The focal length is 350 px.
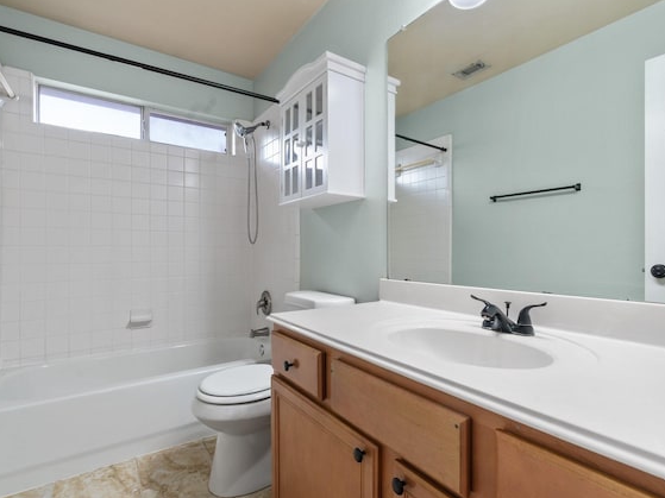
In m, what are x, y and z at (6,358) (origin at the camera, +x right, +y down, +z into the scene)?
(-1.88, 0.64, 2.11)

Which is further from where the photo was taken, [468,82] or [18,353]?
[18,353]

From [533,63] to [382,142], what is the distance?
2.21ft

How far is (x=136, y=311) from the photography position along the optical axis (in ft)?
8.15

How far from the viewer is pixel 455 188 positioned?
4.26 feet

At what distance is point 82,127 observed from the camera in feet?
7.94

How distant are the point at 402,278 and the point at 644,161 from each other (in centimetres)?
88

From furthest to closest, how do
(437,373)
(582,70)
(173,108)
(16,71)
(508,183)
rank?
(173,108) → (16,71) → (508,183) → (582,70) → (437,373)

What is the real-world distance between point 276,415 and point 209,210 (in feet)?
6.43

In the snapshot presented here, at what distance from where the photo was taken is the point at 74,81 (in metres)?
2.31

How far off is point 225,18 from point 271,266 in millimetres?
1609

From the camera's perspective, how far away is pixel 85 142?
2.35 m

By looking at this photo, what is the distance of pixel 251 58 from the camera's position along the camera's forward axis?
260 cm

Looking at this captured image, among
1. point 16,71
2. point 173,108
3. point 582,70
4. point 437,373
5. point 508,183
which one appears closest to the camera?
point 437,373

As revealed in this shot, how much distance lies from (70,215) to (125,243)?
0.34m

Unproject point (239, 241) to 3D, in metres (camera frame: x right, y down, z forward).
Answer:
(-0.76, -0.06, 2.92)

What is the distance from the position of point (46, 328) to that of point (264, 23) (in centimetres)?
230

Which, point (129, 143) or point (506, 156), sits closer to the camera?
point (506, 156)

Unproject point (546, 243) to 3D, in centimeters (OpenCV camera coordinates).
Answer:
(65, -2, 102)

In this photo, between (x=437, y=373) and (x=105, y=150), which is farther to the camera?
(x=105, y=150)

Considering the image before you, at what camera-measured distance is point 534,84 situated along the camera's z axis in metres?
1.06

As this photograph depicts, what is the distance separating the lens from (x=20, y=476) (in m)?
1.62

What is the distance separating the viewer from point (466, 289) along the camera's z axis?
1.19 meters
